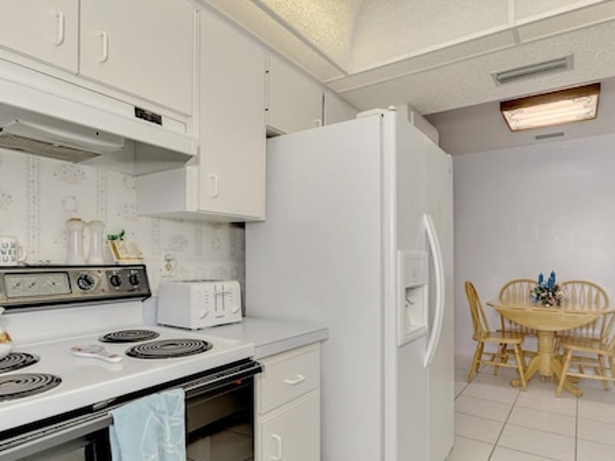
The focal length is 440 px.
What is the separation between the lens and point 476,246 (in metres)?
5.22

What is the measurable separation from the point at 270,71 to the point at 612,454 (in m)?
2.98

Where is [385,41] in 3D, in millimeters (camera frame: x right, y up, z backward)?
(408, 998, -2404)

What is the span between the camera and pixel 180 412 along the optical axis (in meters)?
1.14

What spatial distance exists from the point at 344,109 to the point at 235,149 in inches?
44.6

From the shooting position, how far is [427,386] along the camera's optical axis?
6.71 ft

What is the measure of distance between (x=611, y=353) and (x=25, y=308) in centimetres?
418

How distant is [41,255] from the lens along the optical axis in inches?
62.1

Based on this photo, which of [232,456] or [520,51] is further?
[520,51]

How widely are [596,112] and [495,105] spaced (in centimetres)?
91

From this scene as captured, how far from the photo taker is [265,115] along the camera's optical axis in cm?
214

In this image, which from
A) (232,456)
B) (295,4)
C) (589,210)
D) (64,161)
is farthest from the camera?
(589,210)

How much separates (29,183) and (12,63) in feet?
1.60

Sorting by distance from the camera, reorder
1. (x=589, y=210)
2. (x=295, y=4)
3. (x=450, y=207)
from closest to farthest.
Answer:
(x=295, y=4)
(x=450, y=207)
(x=589, y=210)

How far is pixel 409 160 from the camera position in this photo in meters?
1.92

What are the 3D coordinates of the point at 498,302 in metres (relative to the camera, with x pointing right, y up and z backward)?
(1.92, -0.73, -4.47)

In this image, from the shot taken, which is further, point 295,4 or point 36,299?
point 295,4

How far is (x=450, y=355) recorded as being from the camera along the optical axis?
2451 millimetres

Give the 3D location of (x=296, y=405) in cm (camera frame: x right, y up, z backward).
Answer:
(-4, -67, -165)

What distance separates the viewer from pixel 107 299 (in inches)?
66.3

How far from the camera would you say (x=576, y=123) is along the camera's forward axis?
14.0 feet

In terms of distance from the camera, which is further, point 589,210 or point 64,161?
point 589,210

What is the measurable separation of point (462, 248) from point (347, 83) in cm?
331
